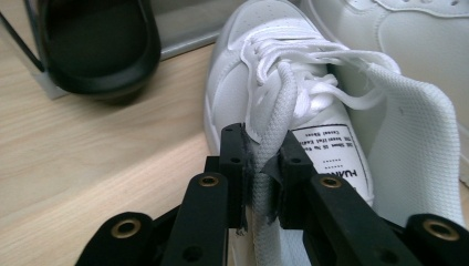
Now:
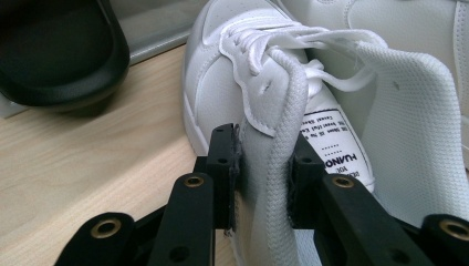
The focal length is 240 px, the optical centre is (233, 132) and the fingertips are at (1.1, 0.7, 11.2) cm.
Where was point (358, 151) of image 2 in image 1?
[360, 168]
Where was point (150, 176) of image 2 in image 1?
[167, 166]
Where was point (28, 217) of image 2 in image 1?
[62, 188]
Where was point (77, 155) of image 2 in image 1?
[107, 139]
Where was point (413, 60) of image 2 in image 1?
[416, 89]
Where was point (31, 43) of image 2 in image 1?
[78, 35]
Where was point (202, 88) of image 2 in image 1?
[221, 90]
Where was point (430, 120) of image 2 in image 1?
[428, 148]
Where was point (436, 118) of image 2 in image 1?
[434, 147]
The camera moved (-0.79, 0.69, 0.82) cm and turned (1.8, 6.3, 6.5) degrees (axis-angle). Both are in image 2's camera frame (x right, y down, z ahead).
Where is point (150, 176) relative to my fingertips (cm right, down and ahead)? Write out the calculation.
In image 1: (167, 166)
Lens distortion: small
Without the rotation = (167, 166) rotated by (-1.8, -6.3, -6.5) degrees = (142, 184)
Disparity in x = 142 - 150 = -8 px, too small to triangulate
Estimated depth: about 16.3 cm
Right of the camera = (x - centre x) * depth / focal length = (150 - 233) * 16.3 / 240 = -5.6 cm
Down from the camera = (y - centre y) * depth / focal length = (176 - 132) * 16.3 / 240 = 3.0 cm
From the fingertips = (right, down, depth) - fingertips = (-5.6, 3.0, 16.3) - (1.1, 0.7, 11.2) = (-6.7, 2.3, 5.1) cm
Between the fingers? no
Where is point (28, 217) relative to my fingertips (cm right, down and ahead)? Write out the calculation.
In image 1: (62, 188)
Lens distortion: small
Without the rotation = (62, 188) rotated by (-1.8, -6.3, -6.5) degrees = (26, 224)
Disparity in y = 224 - 217 = 7 px, too small to triangulate
Estimated depth: about 14.2 cm
Right of the camera = (x - centre x) * depth / focal length = (28 - 233) * 14.2 / 240 = -12.1 cm
Down from the camera = (y - centre y) * depth / focal length = (217 - 132) * 14.2 / 240 = 5.0 cm
From the fingertips = (right, down, depth) - fingertips = (-12.1, 5.0, 14.2) - (1.1, 0.7, 11.2) = (-13.2, 4.3, 3.0) cm
Between the fingers? no
